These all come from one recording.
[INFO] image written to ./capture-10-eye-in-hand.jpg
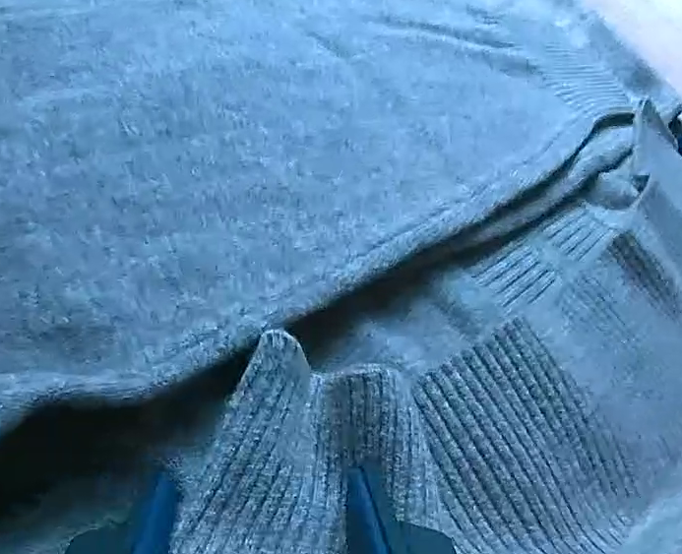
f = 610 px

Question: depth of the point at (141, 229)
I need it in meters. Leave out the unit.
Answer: 0.137

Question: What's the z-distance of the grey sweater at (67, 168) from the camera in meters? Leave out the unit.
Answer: 0.140

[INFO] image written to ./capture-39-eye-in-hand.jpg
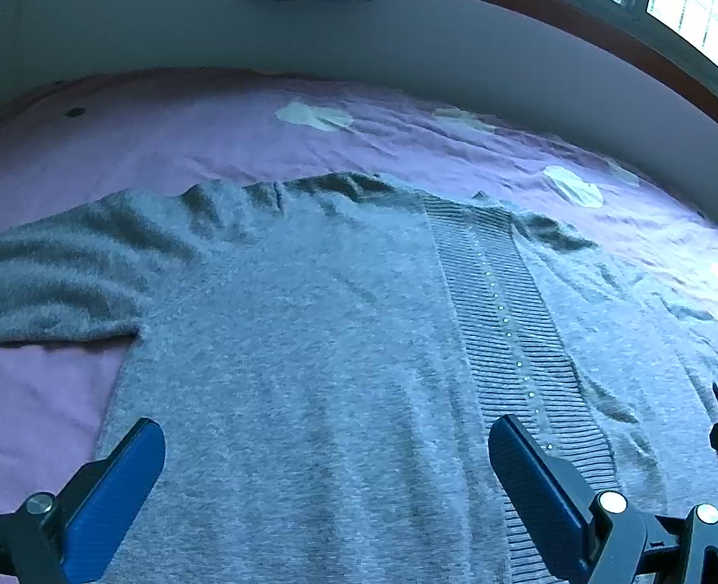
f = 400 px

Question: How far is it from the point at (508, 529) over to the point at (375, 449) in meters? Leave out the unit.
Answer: 0.081

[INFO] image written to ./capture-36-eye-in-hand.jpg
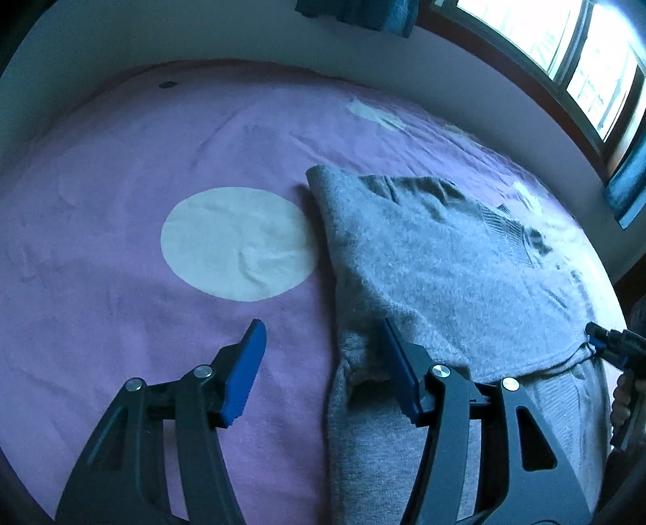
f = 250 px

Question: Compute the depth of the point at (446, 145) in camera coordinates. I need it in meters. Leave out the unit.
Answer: 0.381

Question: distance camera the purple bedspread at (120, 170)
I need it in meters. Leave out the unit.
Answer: 0.169

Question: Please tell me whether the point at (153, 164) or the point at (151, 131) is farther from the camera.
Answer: point at (151, 131)

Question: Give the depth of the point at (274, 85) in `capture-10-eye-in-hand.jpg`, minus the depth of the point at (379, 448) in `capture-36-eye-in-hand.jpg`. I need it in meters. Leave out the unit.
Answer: 0.094

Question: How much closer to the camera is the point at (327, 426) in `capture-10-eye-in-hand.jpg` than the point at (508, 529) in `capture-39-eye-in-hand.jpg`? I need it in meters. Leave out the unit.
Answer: 0.026

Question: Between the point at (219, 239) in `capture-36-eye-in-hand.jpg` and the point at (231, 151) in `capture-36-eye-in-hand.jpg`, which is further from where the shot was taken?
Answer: point at (231, 151) in `capture-36-eye-in-hand.jpg`

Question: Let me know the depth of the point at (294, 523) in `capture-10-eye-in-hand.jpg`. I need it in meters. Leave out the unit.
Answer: 0.114

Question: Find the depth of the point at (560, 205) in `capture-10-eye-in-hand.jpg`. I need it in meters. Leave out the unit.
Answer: 0.220

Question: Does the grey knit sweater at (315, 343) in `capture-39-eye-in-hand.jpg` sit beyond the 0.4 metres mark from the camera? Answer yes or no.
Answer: No.

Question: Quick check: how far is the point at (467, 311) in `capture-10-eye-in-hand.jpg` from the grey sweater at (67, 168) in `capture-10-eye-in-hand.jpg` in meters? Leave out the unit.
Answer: 0.114

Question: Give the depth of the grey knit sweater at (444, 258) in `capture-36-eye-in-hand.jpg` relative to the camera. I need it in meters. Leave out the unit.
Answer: 0.190

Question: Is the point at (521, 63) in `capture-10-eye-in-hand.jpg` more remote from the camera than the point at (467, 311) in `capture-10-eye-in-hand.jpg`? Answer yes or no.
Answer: Yes.

